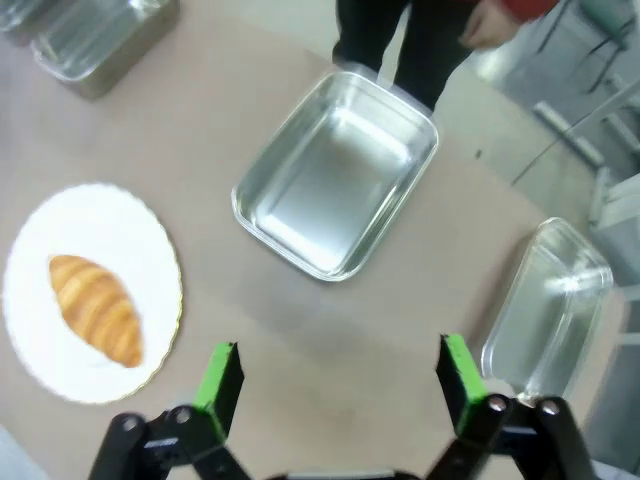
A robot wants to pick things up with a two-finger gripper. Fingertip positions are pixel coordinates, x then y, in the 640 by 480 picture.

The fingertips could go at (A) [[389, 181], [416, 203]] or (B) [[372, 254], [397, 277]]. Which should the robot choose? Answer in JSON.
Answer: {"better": "A", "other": "finger_hits_object"}

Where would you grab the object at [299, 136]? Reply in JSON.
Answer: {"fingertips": [[373, 191], [415, 221]]}

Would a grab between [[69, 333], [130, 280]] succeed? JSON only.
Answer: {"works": true}

